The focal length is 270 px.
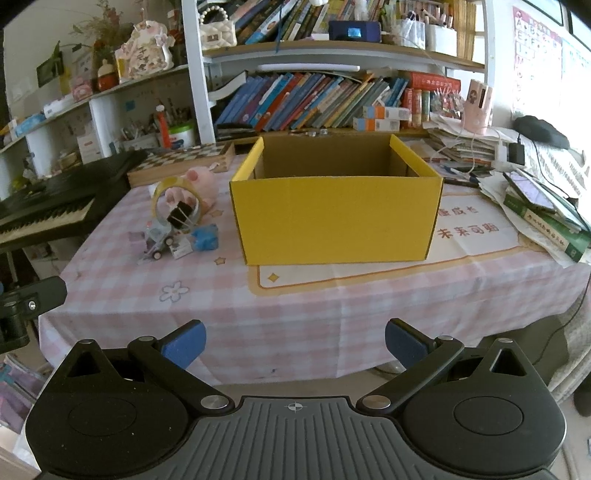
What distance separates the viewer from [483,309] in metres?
0.348

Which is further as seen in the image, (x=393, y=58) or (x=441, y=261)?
(x=393, y=58)

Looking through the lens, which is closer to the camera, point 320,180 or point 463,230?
point 320,180

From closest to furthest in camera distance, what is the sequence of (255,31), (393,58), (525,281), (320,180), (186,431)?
(186,431)
(320,180)
(525,281)
(255,31)
(393,58)

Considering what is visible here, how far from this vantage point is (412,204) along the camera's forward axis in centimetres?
29.0

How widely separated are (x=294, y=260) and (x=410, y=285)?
0.146m

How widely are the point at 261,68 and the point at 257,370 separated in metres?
0.752

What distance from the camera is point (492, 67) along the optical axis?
586 millimetres

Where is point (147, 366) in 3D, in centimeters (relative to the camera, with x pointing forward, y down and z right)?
(6.6, 3.2, -4.2)

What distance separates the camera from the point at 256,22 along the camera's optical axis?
576 millimetres

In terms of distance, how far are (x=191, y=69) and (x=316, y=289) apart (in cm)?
68.6

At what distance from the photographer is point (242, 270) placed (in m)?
0.347

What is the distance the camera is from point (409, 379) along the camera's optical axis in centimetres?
6.3

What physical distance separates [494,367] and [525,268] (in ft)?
1.232

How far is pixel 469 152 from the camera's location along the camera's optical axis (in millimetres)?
611

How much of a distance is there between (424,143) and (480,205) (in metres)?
0.392

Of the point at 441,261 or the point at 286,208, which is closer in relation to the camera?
the point at 286,208

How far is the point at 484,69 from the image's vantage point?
0.606 meters

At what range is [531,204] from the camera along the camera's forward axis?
0.368m

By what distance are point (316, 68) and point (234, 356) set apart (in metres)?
0.783

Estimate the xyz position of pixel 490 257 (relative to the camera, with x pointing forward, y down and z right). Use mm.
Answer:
(335, 3, 284)

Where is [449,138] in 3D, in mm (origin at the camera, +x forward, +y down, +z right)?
(631, -323, 422)

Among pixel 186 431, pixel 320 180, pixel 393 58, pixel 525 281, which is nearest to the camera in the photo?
pixel 186 431
